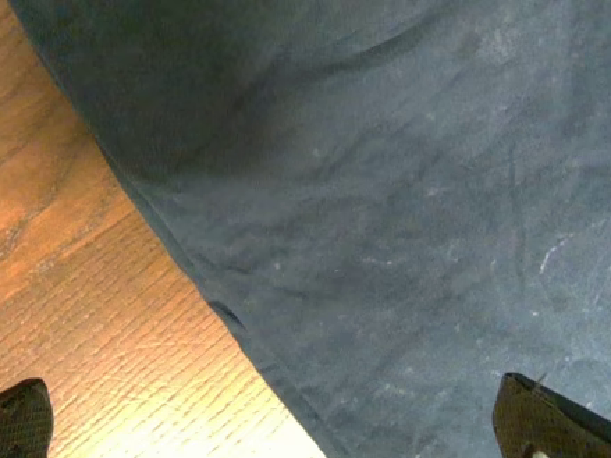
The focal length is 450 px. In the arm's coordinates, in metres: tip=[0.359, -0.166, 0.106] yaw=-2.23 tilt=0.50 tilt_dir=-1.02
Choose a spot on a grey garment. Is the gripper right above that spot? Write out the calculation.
Grey garment: at (416, 171)
Going straight down, the gripper lands at: (222, 335)
Gap right in the image ~ 0.088 m
Gap up in the image ~ 0.076 m
Image right, in the arm's axes = (cos(yaw), sin(yaw)) = (cos(-2.23), sin(-2.23)) = (-0.612, -0.790)
Image up, in the arm's axes = (-sin(yaw), cos(yaw)) = (0.790, -0.612)
Move = gap right * image right + gap up * image up = 0.088 * (-0.612, -0.790) + 0.076 * (0.790, -0.612) = (0.006, -0.116) m
New position = tip + move = (0.359, -0.166) + (0.006, -0.116) = (0.365, -0.282) m
Distance to move = sqrt(0.006**2 + (-0.116)**2) = 0.116 m
Lined up (within 0.02 m)? 0.116 >= 0.02, so no
